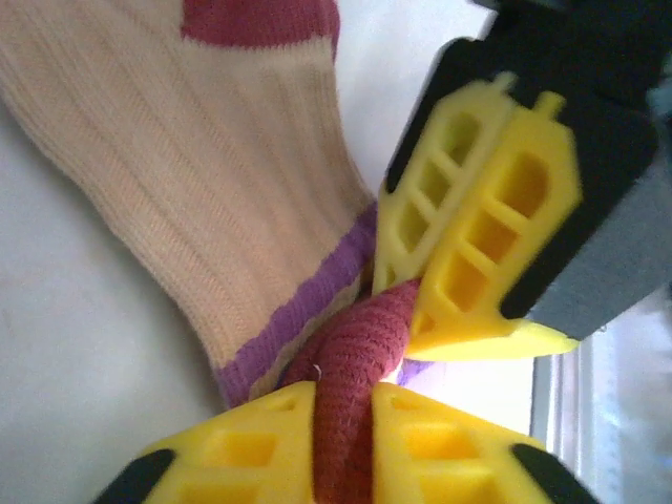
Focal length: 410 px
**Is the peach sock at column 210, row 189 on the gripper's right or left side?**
That's left.

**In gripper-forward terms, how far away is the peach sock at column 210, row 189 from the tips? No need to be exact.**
Still 3 centimetres.

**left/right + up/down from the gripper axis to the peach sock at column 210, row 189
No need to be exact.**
Shift 3 centimetres to the left and 4 centimetres up.

